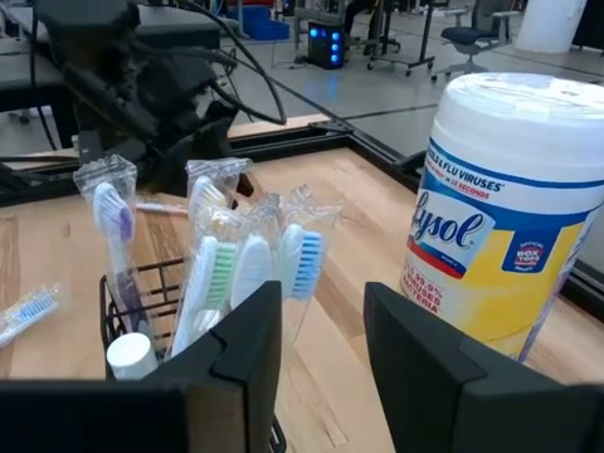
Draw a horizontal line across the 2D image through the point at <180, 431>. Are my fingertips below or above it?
In the 2D image, the fingertips are above the point at <180, 431>.
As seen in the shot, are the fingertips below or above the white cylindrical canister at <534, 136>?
The fingertips appear below the white cylindrical canister at <534, 136> in the shot.
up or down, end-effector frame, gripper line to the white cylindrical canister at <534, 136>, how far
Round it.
Should be 0.03 m up.
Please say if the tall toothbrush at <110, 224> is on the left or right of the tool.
left
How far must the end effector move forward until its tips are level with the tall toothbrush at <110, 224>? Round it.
It's 0.10 m.
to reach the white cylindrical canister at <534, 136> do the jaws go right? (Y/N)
Y
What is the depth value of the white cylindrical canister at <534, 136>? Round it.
That's 0.21 m.
